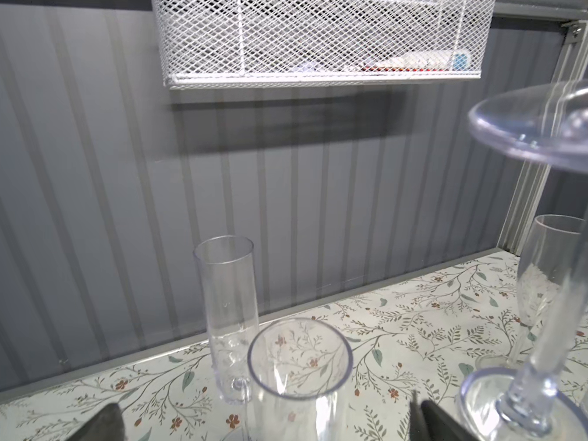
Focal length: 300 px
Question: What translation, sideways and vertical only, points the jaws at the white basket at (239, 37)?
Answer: You point straight at the white basket after moving 22 mm left and 131 mm up.

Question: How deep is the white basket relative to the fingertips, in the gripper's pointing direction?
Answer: Moving straight along its axis, the tool tip reaches the level of the white basket after 268 mm.

